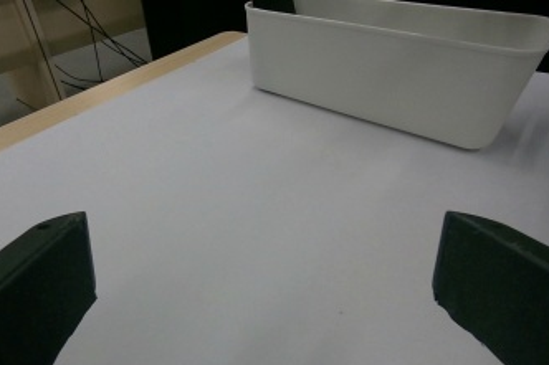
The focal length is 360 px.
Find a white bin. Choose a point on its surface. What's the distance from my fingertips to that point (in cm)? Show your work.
Where the fingertips would meet: at (267, 218), depth ≈ 11.2 cm
White bin: at (420, 68), depth ≈ 31.5 cm
Forward = object depth − fingertip depth = 31.5 − 11.2 = 20.3 cm
Right of the fingertips ≈ 15.6 cm
Down from the fingertips ≈ -12.1 cm
Distance = √(forward² + right² + down²) = √(20.3² + 15.6² + (-12.1)²) = 28.3 cm
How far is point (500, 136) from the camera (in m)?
0.36
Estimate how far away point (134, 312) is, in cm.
22.0
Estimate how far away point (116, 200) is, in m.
0.30
